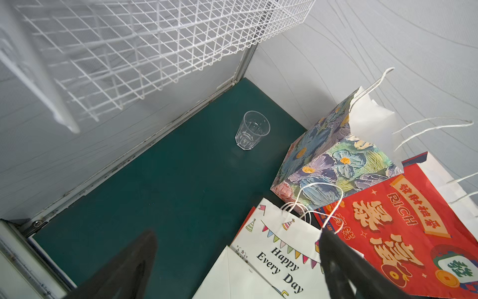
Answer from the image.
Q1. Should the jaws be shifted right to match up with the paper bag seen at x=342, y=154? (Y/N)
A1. Y

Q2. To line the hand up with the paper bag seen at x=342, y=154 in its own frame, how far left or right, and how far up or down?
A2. right 19.8 cm / down 6.7 cm

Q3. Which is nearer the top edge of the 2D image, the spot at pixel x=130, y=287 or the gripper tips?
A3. the gripper tips

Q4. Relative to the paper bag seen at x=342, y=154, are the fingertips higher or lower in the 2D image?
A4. lower

